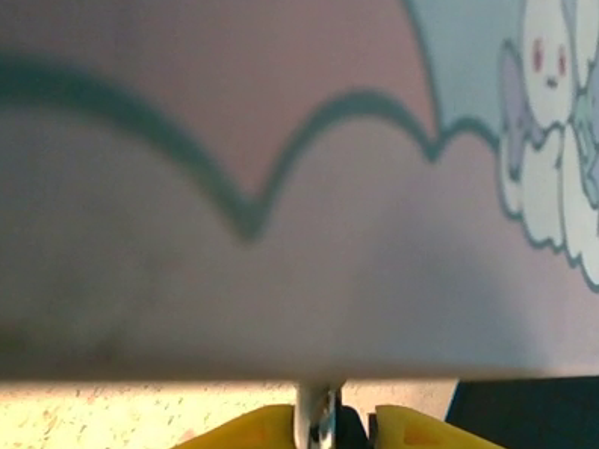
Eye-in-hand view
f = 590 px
From the viewpoint of this photo, the point at <561, 427> is 63.2 centimeters away.
From the camera, the point at <596, 436> is more distant than the point at <144, 398> by 43.2 centimeters.
Of the point at <574, 404> and the point at <20, 446>, the one in front from the camera's view is the point at <20, 446>.
Along the camera's viewing axis, the point at <450, 414> is 68.9 centimeters out.
The real-world distance between the point at <561, 427> and the point at <20, 446> is approximately 62.5 centimeters.
